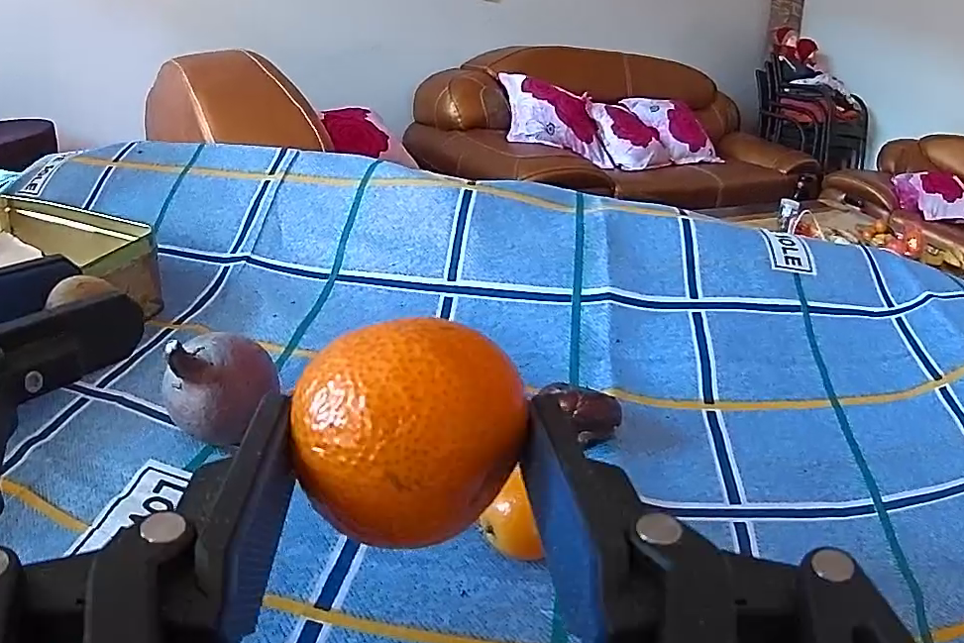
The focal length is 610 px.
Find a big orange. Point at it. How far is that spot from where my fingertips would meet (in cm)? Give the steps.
Where the fingertips would meet: pixel (410, 421), depth ≈ 12.9 cm
Big orange: pixel (406, 410), depth ≈ 9.6 cm
Forward = object depth − fingertip depth = 9.6 − 12.9 = -3.3 cm
Right of the fingertips ≈ -0.1 cm
Down from the fingertips ≈ -1.1 cm
Total distance = √(forward² + right² + down²) = √((-3.3)² + (-0.1)² + (-1.1)²) = 3.5 cm
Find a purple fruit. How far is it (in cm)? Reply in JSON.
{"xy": [213, 383], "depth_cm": 23.1}
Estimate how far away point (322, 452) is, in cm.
9.8
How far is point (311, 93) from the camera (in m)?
2.567
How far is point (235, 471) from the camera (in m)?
0.089
